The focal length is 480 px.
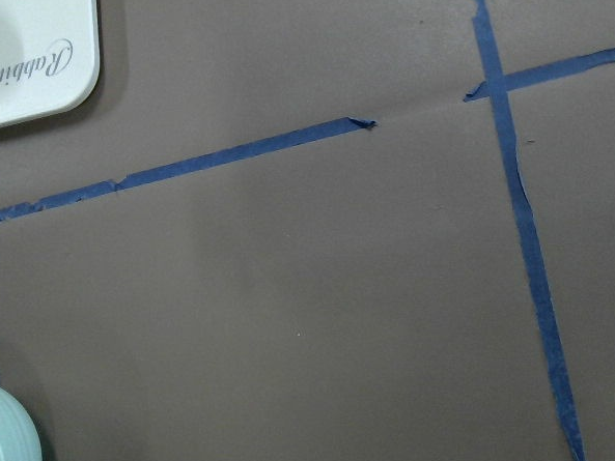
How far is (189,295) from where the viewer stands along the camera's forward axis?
1.089ft

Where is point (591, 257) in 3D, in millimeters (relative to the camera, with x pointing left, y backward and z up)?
(-157, -262, -15)

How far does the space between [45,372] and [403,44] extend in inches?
13.65

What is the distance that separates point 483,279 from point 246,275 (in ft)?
0.492

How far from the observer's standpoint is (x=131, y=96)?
1.175ft

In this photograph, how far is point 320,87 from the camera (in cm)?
31.6

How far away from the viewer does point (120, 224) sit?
0.353m

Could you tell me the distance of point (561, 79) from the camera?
0.273 metres

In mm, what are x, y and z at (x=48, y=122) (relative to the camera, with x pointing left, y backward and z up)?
(203, -379, 84)

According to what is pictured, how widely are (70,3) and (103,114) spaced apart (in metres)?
0.097

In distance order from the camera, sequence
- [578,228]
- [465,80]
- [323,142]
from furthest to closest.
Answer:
1. [323,142]
2. [465,80]
3. [578,228]

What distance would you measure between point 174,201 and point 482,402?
0.238m

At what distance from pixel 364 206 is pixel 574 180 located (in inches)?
4.71

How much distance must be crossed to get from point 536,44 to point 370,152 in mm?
114

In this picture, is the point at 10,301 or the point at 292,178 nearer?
the point at 292,178

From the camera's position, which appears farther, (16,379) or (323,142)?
(16,379)

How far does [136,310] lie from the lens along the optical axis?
0.343m

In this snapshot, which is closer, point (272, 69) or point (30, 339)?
point (272, 69)

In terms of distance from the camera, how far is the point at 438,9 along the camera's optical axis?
29.7 cm

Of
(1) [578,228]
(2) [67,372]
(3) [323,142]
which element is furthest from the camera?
(2) [67,372]

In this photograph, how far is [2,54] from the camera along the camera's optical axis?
39.6 centimetres

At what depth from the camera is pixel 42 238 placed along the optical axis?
1.221 ft

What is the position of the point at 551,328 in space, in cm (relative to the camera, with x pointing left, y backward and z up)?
(-13.6, -26.5, -5.5)
